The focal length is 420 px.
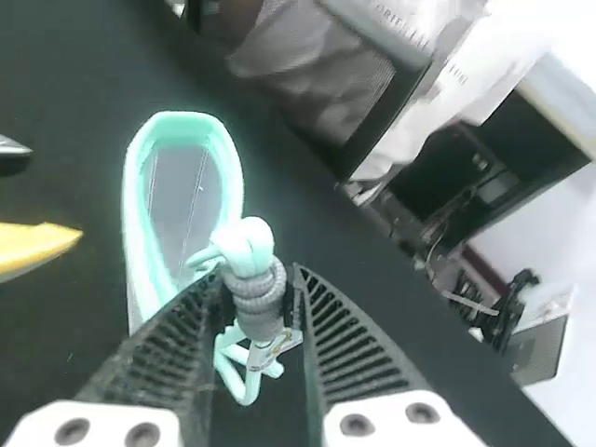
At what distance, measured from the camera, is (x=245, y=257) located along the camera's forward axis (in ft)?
0.38

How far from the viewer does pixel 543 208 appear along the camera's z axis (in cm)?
131.2

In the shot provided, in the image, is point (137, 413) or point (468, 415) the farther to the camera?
point (468, 415)

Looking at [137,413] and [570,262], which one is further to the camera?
[570,262]

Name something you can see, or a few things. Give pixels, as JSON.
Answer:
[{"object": "teal zip pull cord", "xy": [250, 265]}]

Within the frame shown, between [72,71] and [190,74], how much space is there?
14.0 cm

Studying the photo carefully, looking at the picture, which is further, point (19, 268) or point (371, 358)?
point (19, 268)

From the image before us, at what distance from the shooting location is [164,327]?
0.10 m

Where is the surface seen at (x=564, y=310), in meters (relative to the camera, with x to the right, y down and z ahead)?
(0.709, 0.244, 1.104)

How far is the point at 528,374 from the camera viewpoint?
40.34 inches

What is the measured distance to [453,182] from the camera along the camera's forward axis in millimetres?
1363

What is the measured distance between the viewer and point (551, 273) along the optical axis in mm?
1286

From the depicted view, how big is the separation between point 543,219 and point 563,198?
0.09 meters

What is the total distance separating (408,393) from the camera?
0.08 metres

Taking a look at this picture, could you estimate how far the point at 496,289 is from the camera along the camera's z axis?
1.43 metres

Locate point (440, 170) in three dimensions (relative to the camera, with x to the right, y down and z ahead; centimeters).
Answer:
(48.3, -15.0, 137.8)

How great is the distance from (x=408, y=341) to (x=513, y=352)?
86.6cm

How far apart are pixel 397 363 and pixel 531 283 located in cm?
143.6
